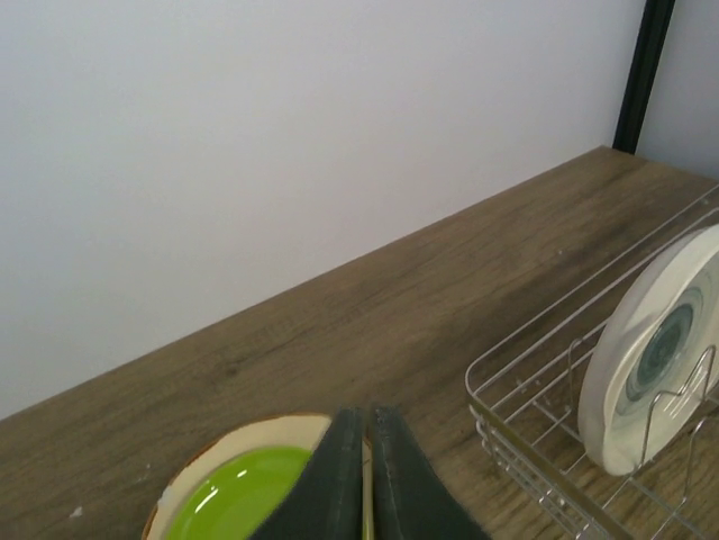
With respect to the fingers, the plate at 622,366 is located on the right.
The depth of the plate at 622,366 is two hundred forty-one millimetres.
